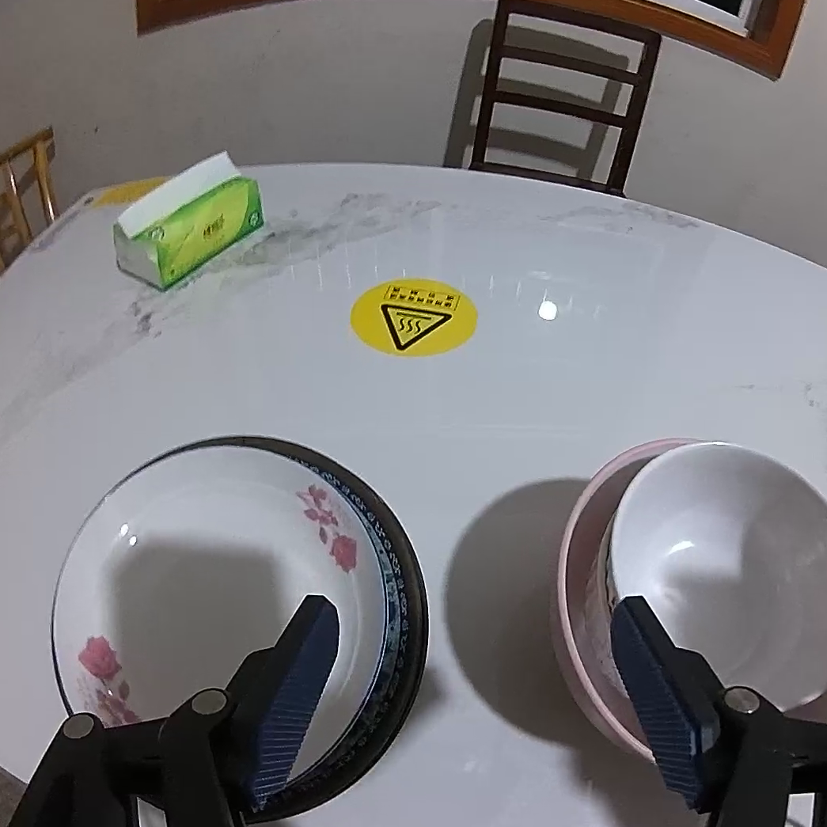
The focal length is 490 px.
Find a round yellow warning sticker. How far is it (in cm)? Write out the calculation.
Location: (407, 316)
Edge pixels: (350, 317), (476, 317)
Apparent span = 476 - 350 = 126 px
Physical span ≈ 9.9 cm
Depth = focal length * physical span / apparent span = 490 * 9.9 / 126 = 38.5 cm
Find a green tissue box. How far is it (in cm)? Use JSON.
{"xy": [183, 222], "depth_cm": 34.0}
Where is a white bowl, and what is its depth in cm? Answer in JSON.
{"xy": [729, 544], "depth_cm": 20.8}
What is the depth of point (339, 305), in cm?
36.3
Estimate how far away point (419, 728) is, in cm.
20.9
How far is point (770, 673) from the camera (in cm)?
17.1
